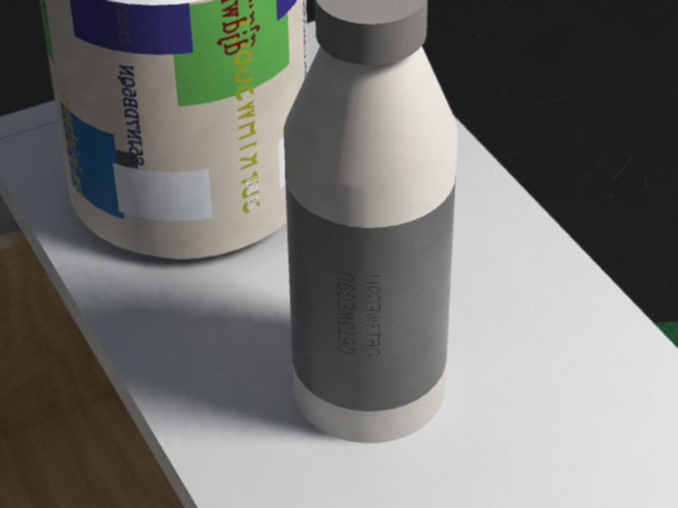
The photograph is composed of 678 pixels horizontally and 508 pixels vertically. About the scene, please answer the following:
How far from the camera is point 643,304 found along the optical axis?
1.007 m

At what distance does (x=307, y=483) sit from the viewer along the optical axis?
1.676 feet

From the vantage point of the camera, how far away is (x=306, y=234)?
475 millimetres

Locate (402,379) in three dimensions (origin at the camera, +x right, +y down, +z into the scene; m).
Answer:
(0.019, 0.038, 0.506)

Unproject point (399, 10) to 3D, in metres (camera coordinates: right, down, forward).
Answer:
(0.016, -0.064, 0.433)

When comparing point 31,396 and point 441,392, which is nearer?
point 441,392

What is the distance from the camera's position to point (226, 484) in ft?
1.677

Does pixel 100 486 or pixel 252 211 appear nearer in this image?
pixel 252 211

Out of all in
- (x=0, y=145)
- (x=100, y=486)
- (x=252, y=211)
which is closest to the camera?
(x=252, y=211)

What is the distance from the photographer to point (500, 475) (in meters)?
0.513

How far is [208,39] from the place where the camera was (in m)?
0.521

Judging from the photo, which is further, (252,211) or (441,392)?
(252,211)

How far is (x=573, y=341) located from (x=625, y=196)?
1.779ft

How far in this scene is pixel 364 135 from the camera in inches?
17.61

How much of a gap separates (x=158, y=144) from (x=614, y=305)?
165 millimetres

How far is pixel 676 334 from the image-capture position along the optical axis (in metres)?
0.930

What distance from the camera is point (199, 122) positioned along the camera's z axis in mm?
541

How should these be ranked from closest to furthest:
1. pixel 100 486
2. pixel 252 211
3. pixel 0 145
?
pixel 252 211 < pixel 0 145 < pixel 100 486

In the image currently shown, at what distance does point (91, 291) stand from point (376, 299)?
0.447 ft

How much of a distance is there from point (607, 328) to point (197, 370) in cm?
13.9

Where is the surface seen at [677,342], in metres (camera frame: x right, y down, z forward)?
(0.189, 0.050, 0.925)

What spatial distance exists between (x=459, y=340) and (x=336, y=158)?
126mm

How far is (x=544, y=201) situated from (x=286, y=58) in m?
0.552
